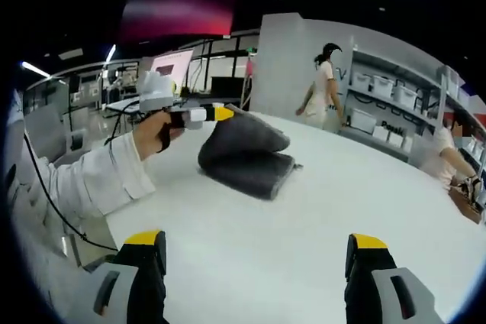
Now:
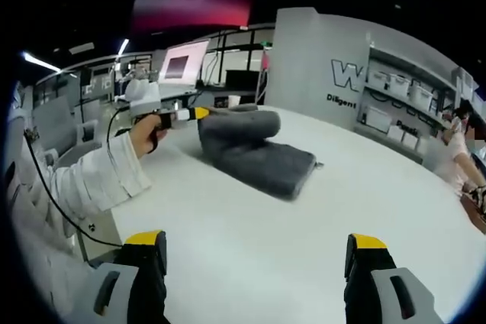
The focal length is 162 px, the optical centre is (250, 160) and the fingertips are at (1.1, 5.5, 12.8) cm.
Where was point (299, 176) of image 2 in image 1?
[278, 177]
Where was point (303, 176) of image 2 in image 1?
[281, 178]
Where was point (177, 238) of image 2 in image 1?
[175, 242]
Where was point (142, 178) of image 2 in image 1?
[145, 181]
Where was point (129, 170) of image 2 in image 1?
[131, 172]
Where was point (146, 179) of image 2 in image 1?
[149, 183]
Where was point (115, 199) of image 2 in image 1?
[116, 201]
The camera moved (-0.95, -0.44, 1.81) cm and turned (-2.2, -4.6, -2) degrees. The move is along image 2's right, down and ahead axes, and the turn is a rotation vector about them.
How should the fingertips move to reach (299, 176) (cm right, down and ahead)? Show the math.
Same point in image 1: (278, 177)
Lens distortion: small
Without the rotation = (278, 177) rotated by (2.2, 4.6, 2) degrees = (291, 172)
Disparity in x = 291 - 299 = -8 px, too small to triangulate
Depth ≈ 31.4 cm
Right of the camera ≈ 9.9 cm
Down from the camera ≈ 3.1 cm
Offset = (right, down, depth) - fingertips = (9.9, 3.1, 31.4) - (1.1, 5.5, 12.8) = (8.8, -2.4, 18.6) cm
Would closing now pinch that exact spot? no
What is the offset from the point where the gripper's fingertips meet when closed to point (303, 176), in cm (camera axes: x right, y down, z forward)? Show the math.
Same point in image 1: (281, 178)
Lens distortion: small
Without the rotation = (281, 178) rotated by (2.2, 4.6, 2) degrees = (294, 173)
Disparity in x = 294 - 303 = -9 px, too small to triangulate
Depth ≈ 31.9 cm
Right of the camera ≈ 10.9 cm
Down from the camera ≈ 3.4 cm
Offset = (right, down, depth) - fingertips = (10.9, 3.4, 31.9) - (1.1, 5.5, 12.8) = (9.8, -2.1, 19.1) cm
Would closing now pinch that exact spot? no
